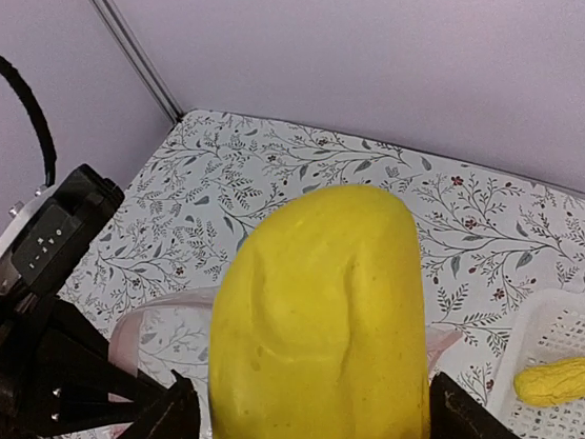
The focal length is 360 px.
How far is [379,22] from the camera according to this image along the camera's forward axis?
396 millimetres

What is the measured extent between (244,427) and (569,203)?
0.54 meters

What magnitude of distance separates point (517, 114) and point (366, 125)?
25.0cm

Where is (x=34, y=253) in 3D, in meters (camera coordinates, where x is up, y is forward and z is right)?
(-0.013, 0.112, -0.098)

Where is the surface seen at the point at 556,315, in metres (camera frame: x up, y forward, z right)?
(-0.096, 0.278, 0.258)

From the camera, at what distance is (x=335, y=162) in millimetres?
577

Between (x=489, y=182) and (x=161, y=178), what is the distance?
1.963 ft

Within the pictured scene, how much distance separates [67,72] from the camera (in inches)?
22.38

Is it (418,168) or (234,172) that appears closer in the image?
(418,168)

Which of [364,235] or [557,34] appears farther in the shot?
[557,34]

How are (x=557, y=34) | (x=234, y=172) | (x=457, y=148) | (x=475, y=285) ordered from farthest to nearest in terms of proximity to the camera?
(x=234, y=172) → (x=457, y=148) → (x=475, y=285) → (x=557, y=34)

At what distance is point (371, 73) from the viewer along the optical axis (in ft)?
1.55

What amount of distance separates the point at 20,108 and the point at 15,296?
576 millimetres

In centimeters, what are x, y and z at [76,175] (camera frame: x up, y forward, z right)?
(1.6, 11.7, -8.1)

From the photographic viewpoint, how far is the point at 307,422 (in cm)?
7.1

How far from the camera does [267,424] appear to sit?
7.3cm

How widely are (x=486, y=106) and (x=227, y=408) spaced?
0.48 m

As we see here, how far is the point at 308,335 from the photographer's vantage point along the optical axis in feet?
0.25

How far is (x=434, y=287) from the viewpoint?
0.42m

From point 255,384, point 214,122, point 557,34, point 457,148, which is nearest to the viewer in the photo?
point 255,384

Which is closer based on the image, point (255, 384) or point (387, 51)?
point (255, 384)

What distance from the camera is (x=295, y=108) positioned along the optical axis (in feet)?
2.06

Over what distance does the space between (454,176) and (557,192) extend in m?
0.16
